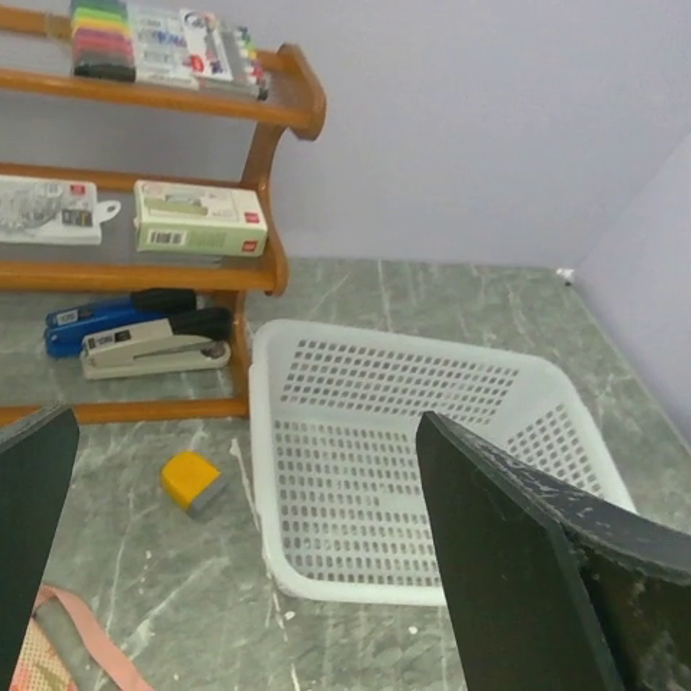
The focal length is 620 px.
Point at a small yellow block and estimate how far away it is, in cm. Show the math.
Location: (192, 482)
Endpoints: (172, 458), (210, 499)
Apparent size = sqrt((210 - 172)**2 + (499 - 458)**2) = 56 px
True size ~ 5.1 cm
Depth = focal length * true size / apparent size = 620 * 5.1 / 56 = 56.5 cm
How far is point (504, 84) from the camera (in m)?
0.707
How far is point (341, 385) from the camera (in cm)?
64.2
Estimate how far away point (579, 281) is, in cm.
101.3
